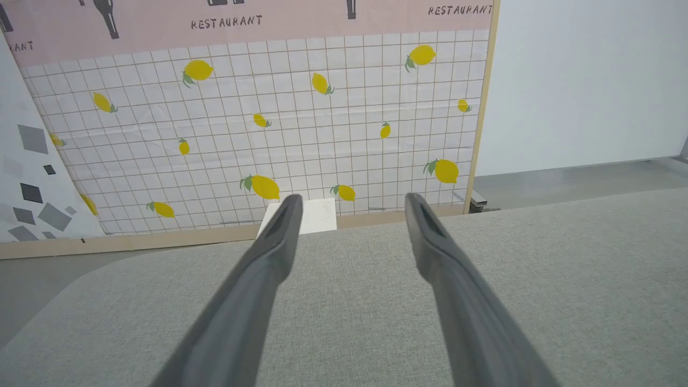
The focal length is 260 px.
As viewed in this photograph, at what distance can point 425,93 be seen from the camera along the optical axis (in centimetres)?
75.1

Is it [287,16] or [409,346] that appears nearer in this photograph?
[409,346]

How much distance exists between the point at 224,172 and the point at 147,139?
227 mm

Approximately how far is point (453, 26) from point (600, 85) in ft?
2.523

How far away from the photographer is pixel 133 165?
76.4 cm

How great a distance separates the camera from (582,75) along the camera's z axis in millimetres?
950

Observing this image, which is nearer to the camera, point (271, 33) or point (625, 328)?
point (625, 328)

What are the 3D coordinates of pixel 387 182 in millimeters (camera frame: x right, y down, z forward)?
(146, -4, 866)

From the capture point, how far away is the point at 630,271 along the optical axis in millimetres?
238

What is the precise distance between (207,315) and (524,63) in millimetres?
1187

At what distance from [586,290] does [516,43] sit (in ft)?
3.153

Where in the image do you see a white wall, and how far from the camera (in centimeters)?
[586, 81], 96.2 centimeters

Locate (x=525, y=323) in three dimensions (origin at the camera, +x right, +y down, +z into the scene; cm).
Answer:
(14.7, 11.3, 20.4)

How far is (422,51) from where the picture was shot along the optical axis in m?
0.702

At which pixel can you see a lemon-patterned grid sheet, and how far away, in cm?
(269, 123), 74.9 cm

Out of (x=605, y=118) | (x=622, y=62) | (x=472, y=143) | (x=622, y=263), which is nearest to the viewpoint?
(x=622, y=263)

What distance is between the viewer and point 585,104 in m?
1.001

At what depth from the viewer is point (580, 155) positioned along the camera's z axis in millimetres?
1102

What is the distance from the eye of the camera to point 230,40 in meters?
0.648
